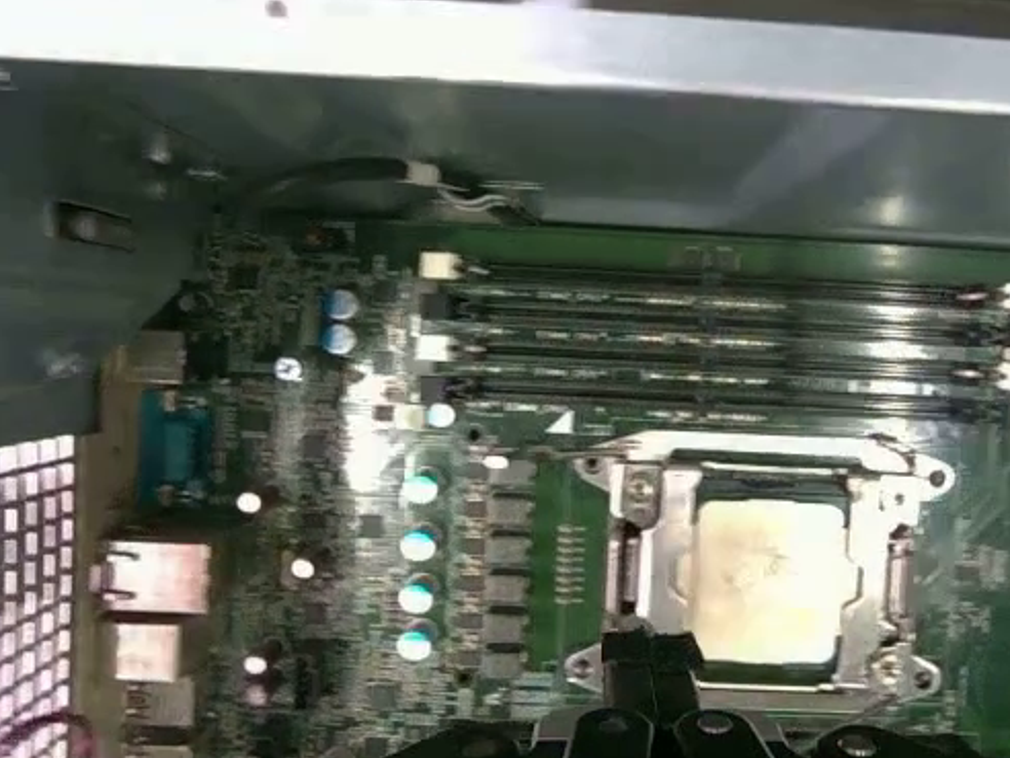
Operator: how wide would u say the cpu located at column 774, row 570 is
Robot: 1.7 inches
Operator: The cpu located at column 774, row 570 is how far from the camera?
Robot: It's roughly 8.5 inches from the lens.
